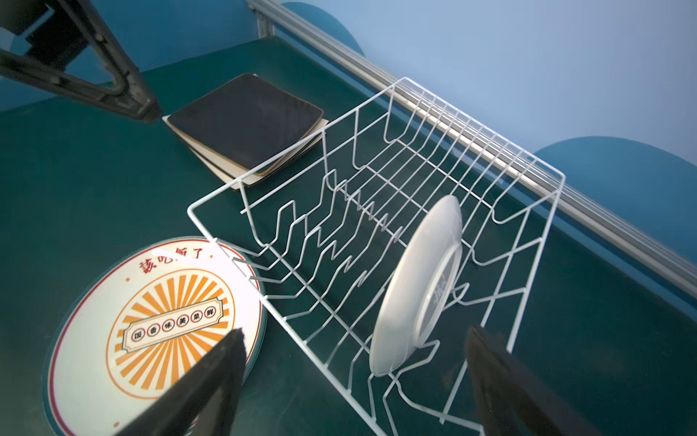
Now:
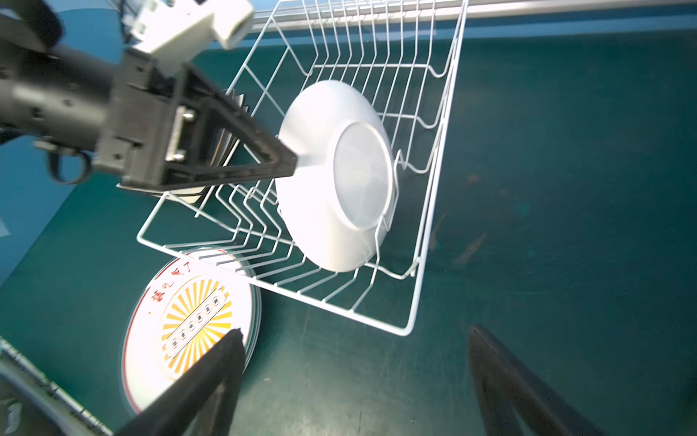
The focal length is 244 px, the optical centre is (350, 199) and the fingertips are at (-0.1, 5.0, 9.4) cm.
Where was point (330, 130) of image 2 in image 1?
[447, 246]
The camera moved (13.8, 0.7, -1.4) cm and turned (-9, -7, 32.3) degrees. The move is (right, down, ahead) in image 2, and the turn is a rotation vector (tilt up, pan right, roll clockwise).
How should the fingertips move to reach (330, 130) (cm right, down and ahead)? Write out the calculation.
Match in image 1: (447, 246)
Lens distortion: small
Corrected for the turn = (447, 246) rotated by (9, 7, -32.3) degrees = (482, 140)
Parallax in x = 482 − 330 = 152 px
Pixels from centre = 482 − 350 = 132 px
Depth = (focal length × move right − pixels from centre × move ahead) / parallax = (244 × 13.8 − 132 × (-1.4)) / 152 = (3367.2 − (-184.8)) / 152 = 3552 / 152 = 23.4 cm
Right of the camera ≈ -1.9 cm
Down from the camera ≈ -6.2 cm
Offset = (right, down, depth) − fingertips = (-1.9, -6.2, 23.4) − (-0.1, 5.0, 9.4) = (-1.8, -11.2, 14.0) cm
Between the fingers? no
